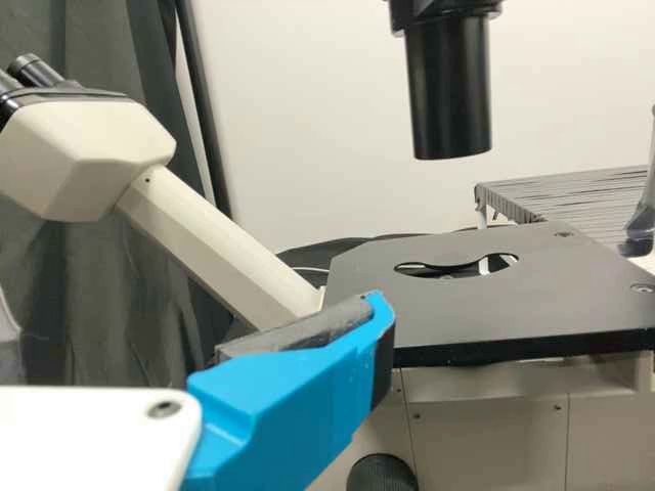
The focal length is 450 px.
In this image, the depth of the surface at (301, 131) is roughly 1022 mm.
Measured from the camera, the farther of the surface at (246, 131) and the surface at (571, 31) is the surface at (246, 131).
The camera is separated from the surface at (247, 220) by 1104 mm.
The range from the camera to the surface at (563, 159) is 944 mm.
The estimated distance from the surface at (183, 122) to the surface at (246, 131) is 144 mm.
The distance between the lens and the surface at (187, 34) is 992 mm.
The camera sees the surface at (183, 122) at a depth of 1040 mm.
